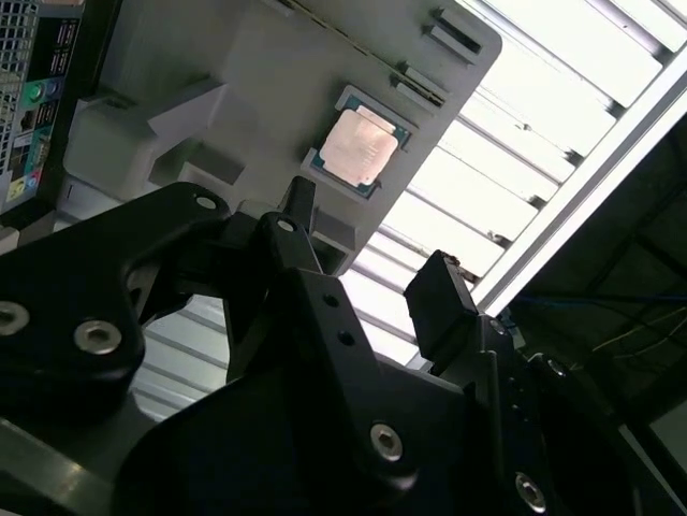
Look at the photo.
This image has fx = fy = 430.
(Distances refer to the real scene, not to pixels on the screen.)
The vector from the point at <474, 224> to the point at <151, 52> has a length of 26 cm.
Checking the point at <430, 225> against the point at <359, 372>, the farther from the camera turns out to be the point at <430, 225>.
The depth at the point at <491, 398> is 9 cm.
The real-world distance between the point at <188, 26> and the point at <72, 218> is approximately 18 cm.
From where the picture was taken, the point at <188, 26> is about 26 cm away.
